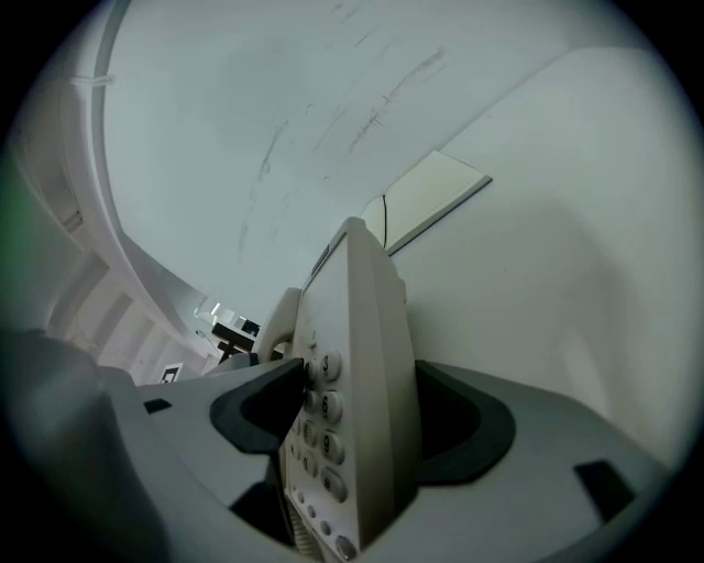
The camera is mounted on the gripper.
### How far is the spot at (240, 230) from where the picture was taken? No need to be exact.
approximately 49 centimetres

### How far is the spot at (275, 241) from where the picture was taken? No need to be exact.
approximately 50 centimetres

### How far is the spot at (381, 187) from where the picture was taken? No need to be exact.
approximately 34 centimetres

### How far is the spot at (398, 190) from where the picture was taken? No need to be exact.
approximately 29 centimetres

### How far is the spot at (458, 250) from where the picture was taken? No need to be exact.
approximately 13 centimetres

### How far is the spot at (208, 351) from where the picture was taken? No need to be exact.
approximately 386 centimetres

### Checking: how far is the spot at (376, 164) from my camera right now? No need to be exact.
approximately 31 centimetres

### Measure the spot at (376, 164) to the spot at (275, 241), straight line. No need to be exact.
approximately 38 centimetres

